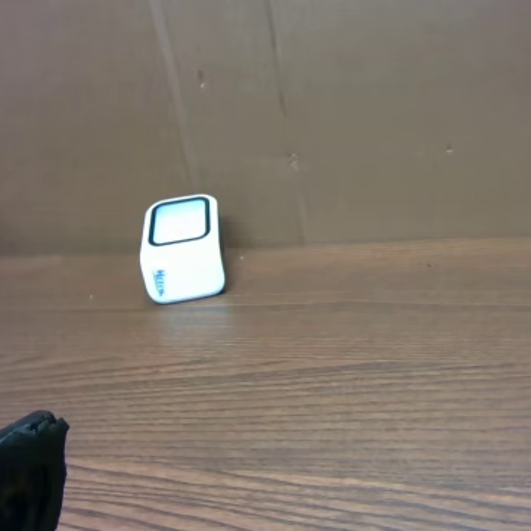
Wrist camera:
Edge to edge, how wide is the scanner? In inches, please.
Around 3.6 inches.
